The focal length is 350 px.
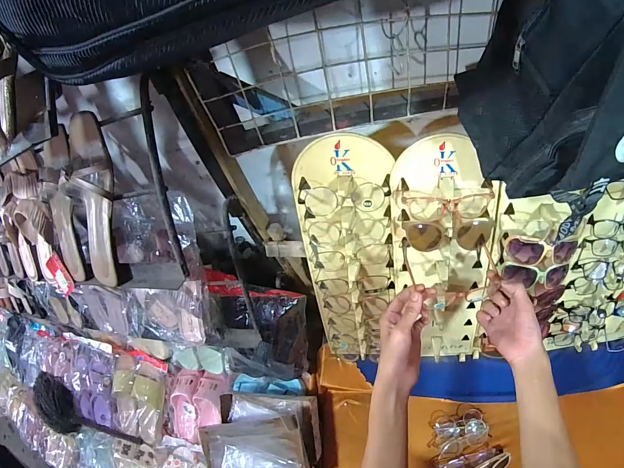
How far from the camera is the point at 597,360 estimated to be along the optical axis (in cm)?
62.6

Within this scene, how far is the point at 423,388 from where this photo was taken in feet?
2.441

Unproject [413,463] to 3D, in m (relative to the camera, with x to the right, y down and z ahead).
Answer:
(0.211, 0.545, 0.681)

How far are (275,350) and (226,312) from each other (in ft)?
0.478

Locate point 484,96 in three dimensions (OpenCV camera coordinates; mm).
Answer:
(190, -163, 349)

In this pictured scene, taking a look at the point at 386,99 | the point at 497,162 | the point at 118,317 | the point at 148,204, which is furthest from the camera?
the point at 118,317

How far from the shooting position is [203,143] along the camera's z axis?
1.561ft

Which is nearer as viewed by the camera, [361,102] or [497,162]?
[497,162]

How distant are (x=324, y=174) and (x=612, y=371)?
0.859 m

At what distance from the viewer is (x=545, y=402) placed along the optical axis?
0.354 m

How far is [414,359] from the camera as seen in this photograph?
1.474 ft

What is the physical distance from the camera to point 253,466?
616 millimetres

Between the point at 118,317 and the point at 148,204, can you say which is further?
the point at 118,317

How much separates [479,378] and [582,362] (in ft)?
0.955

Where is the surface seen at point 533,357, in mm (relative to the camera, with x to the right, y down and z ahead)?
(297, 174, 394)

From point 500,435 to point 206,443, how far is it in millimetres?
688

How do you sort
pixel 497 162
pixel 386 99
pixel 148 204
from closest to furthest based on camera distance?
pixel 497 162 → pixel 386 99 → pixel 148 204

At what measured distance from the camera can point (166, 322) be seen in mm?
657

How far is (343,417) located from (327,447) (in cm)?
9.1

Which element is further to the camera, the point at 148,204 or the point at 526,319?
the point at 148,204

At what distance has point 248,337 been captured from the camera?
25.07 inches

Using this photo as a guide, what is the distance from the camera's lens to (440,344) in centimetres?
70.7

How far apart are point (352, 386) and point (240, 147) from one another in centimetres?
57.9
